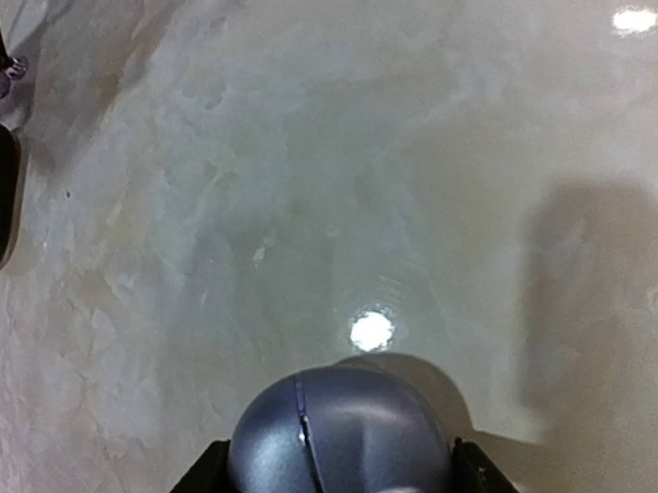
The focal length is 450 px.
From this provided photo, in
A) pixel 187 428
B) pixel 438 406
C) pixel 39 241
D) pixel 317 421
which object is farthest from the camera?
pixel 39 241

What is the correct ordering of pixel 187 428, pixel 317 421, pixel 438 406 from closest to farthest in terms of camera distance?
pixel 317 421
pixel 438 406
pixel 187 428

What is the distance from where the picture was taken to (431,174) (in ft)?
0.352

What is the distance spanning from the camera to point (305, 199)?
0.117 m

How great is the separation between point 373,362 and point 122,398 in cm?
8.5

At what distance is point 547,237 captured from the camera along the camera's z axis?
0.096 metres

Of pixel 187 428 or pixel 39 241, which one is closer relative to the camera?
pixel 187 428

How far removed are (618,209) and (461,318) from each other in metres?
0.047

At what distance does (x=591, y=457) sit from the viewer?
8.5cm

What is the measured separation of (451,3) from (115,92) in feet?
0.404

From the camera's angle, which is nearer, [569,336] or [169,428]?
[569,336]

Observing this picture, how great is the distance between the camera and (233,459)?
80 millimetres

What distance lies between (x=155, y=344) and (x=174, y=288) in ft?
0.062

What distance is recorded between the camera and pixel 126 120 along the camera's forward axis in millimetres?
145

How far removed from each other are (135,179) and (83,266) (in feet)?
0.122

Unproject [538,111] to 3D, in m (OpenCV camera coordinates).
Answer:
(0.052, -0.034, 0.100)

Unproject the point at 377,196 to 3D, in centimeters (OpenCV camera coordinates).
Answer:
(1.2, -1.2, 11.1)

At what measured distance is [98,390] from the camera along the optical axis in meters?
0.134

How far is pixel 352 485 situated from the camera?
0.237ft

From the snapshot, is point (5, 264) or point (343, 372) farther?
point (5, 264)

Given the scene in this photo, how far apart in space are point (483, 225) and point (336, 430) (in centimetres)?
5.8

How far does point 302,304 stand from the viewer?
0.114 metres

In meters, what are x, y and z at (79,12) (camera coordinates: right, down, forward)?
(-0.121, -0.111, 0.171)
